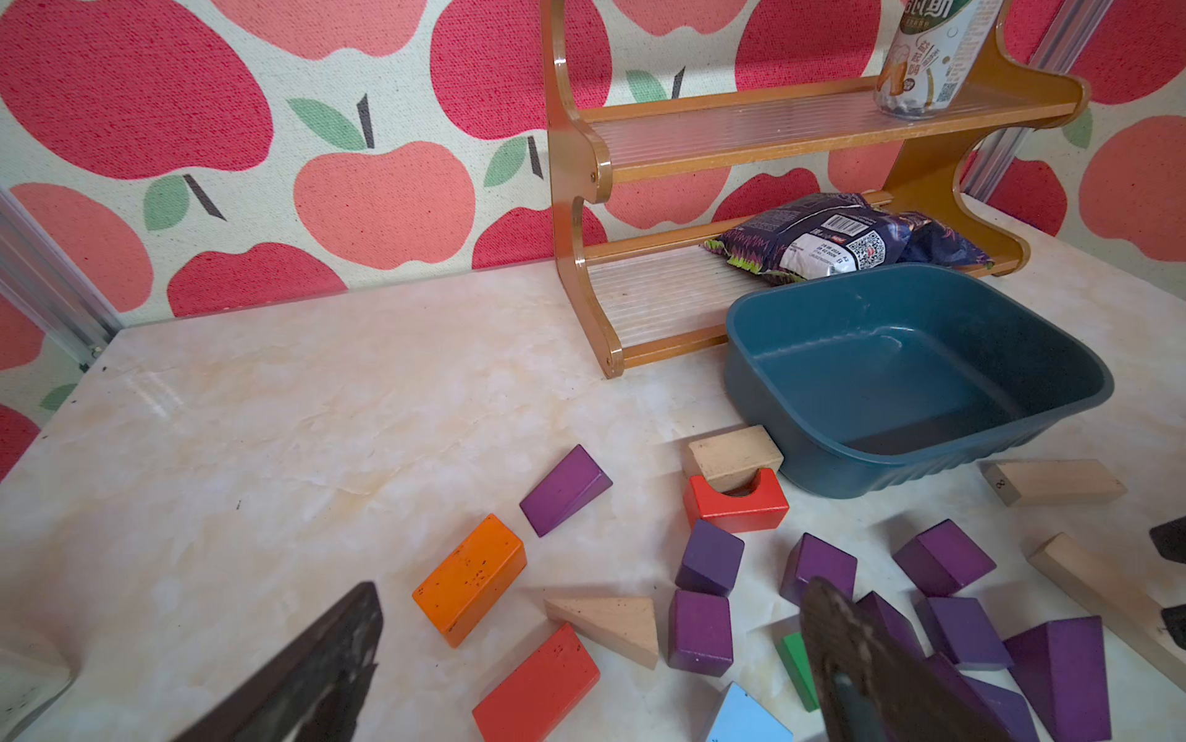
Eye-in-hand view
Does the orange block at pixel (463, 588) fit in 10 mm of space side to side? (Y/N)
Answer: N
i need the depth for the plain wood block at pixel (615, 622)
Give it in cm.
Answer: Looks like 21.8 cm.
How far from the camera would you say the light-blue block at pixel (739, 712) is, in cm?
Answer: Its depth is about 19.1 cm.
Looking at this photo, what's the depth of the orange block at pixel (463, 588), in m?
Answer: Depth: 0.230 m.
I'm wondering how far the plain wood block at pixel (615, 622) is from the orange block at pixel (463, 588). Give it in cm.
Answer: I'd say 8.5 cm.
